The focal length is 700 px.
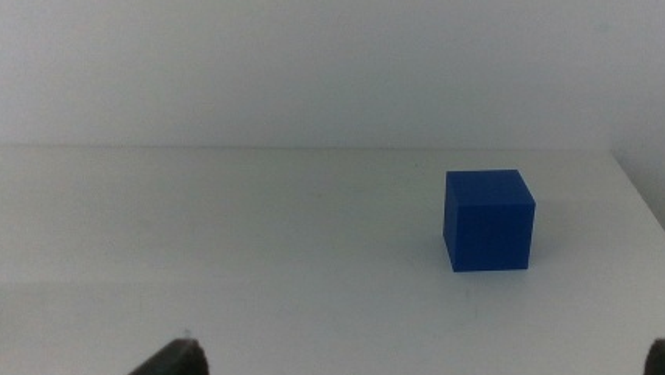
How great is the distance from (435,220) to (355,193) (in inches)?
2.96

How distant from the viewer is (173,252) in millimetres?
492

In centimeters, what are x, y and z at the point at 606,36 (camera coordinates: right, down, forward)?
(23.7, -13.1, 59.7)

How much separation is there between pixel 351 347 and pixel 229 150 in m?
0.303

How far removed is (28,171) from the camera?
1.997 feet

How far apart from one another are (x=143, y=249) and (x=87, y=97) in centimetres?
21.7

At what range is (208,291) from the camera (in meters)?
0.449

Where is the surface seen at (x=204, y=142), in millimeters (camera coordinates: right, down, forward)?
(-118, -42, 666)

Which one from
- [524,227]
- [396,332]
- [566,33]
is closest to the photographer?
[396,332]

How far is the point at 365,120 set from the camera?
2.124 ft

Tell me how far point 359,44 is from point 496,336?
30.7 cm

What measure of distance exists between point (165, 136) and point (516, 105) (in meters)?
0.323

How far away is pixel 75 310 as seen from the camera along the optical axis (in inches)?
17.12

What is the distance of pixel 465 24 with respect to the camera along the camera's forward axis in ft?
1.970

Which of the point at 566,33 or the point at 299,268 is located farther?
the point at 566,33

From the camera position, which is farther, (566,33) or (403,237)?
(566,33)

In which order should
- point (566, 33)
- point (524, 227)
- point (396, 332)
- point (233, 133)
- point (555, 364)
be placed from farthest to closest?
point (233, 133) > point (566, 33) > point (524, 227) > point (396, 332) > point (555, 364)

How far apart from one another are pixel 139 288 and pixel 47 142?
28.0 cm

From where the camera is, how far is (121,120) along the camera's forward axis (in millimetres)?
660

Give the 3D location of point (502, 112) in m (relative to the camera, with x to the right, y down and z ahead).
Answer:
(0.155, -0.068, 0.635)

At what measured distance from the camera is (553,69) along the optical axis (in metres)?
0.613

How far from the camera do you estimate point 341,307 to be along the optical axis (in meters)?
0.432

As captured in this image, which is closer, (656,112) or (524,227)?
(524,227)
